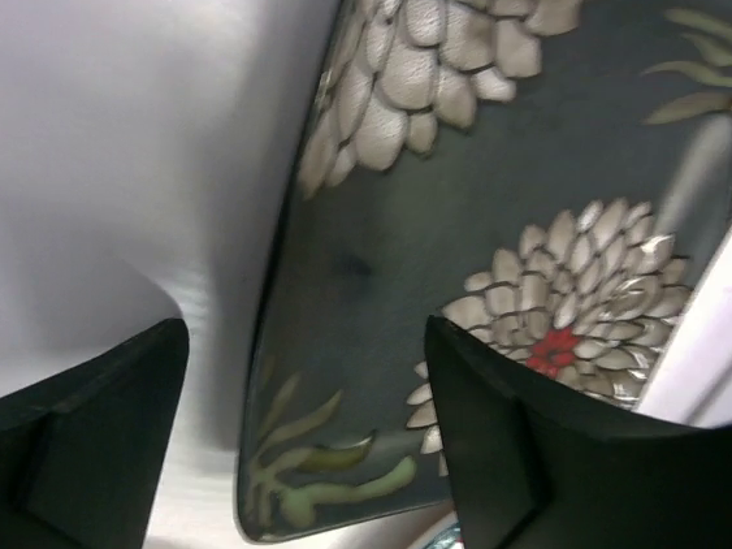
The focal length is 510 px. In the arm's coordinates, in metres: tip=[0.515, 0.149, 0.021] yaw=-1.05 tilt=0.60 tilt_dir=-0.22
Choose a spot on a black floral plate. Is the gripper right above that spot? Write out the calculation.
Black floral plate: pixel (515, 167)
Going straight down, the gripper lands at: (297, 319)
Error right in the image ~ 0.080 m
Error up in the image ~ 0.036 m
Image right, in the arm's axes = (cos(yaw), sin(yaw)) = (cos(-1.05), sin(-1.05)) = (0.498, -0.867)
Image up, in the arm's axes = (-sin(yaw), cos(yaw)) = (0.867, 0.498)
Move = error right * image right + error up * image up = 0.080 * (0.498, -0.867) + 0.036 * (0.867, 0.498) = (0.071, -0.051) m
Target = tip + move = (0.515, 0.149) + (0.071, -0.051) = (0.586, 0.098) m
Distance to move = sqrt(0.071**2 + (-0.051)**2) = 0.087 m
Lined up (within 0.02 m)? 0.087 >= 0.02, so no
